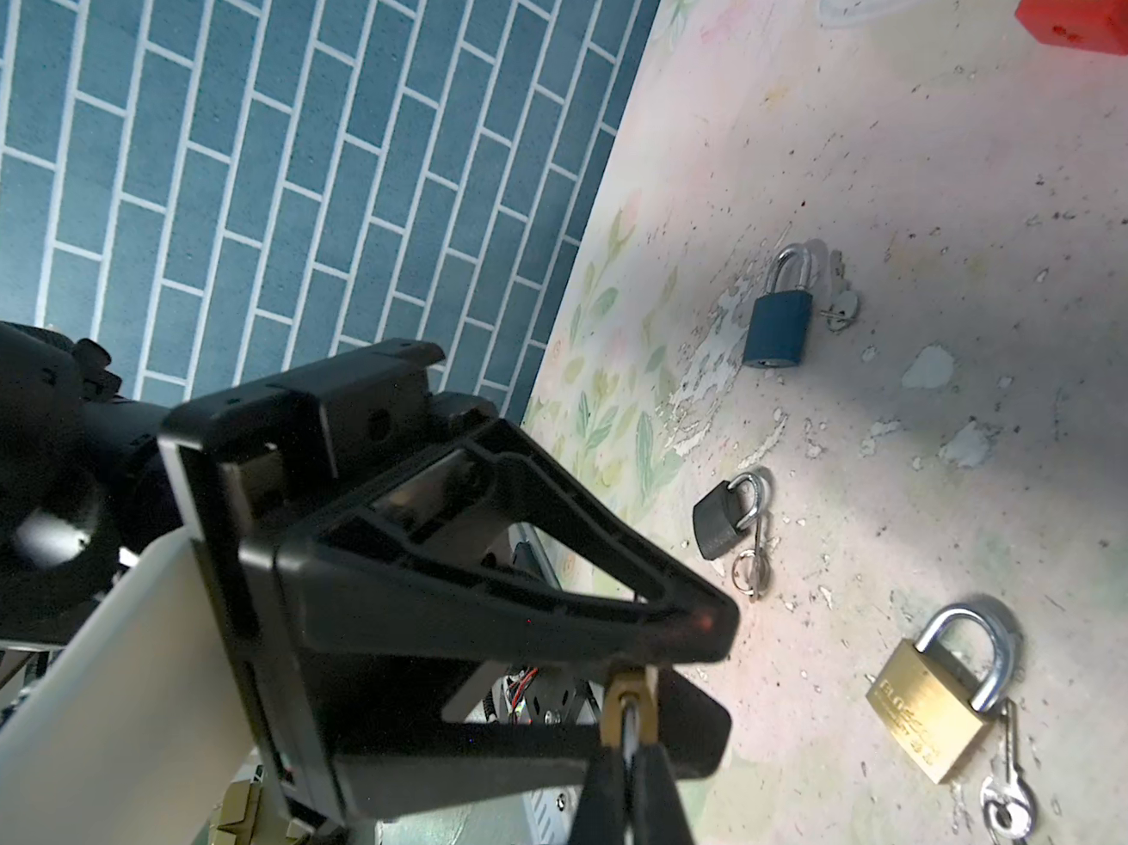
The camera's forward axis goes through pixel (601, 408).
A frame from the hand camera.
Question: I need the 3D location of the blue lock in the camera's coordinate frame (x right, y down, z forward). What is it in meters?
Answer: [0.080, -0.056, 0.301]

